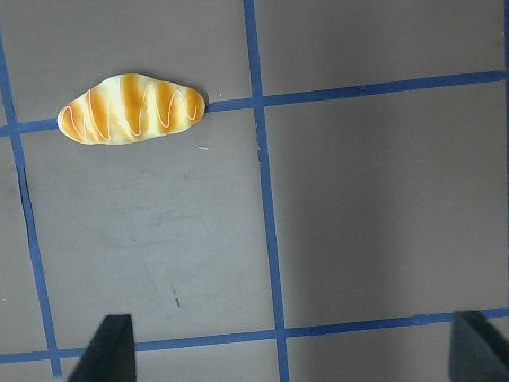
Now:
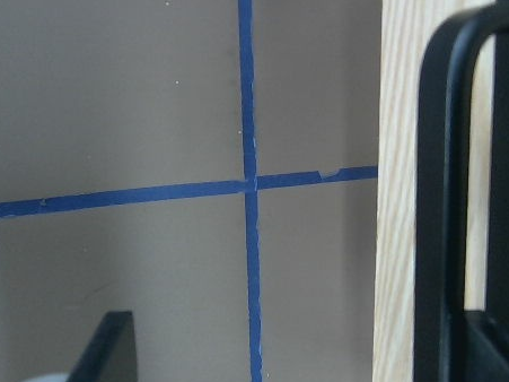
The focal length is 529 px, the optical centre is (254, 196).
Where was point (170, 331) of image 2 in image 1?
[446, 188]
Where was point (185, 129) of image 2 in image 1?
[461, 32]
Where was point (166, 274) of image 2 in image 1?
[444, 143]
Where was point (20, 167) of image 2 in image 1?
[349, 64]
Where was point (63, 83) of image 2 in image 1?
[378, 4]
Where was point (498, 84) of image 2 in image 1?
out of view
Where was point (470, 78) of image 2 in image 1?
out of view
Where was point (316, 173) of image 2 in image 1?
out of view
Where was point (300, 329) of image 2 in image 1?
out of view
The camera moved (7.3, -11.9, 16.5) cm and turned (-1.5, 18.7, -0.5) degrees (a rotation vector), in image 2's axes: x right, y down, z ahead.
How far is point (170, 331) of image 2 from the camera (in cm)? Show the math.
Same point in image 1: (446, 188)
Lens distortion: small
Corrected for the turn = (446, 188) rotated by (1.5, -18.7, 0.5) degrees = (266, 176)
Parallax in y = 176 − 331 = -155 px
Pixels from centre = 176 − 196 = -20 px
Depth = (focal length × move down − pixels from centre × move ahead) / parallax = (529 × (-11.9) − (-20) × 16.5) / (-155) = (-6295.1 − (-330)) / (-155) = -5965.1 / (-155) = 38.5 cm
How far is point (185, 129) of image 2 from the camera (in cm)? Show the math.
Same point in image 1: (461, 32)
Lens distortion: small
Corrected for the turn = (461, 32) rotated by (1.5, -18.7, 0.5) degrees = (281, 29)
Parallax in y = 29 − 129 = -100 px
Pixels from centre = 29 − 196 = -167 px
Depth = (focal length × move down − pixels from centre × move ahead) / parallax = (529 × (-11.9) − (-167) × 16.5) / (-100) = (-6295.1 − (-2755.5)) / (-100) = -3539.6 / (-100) = 35.4 cm
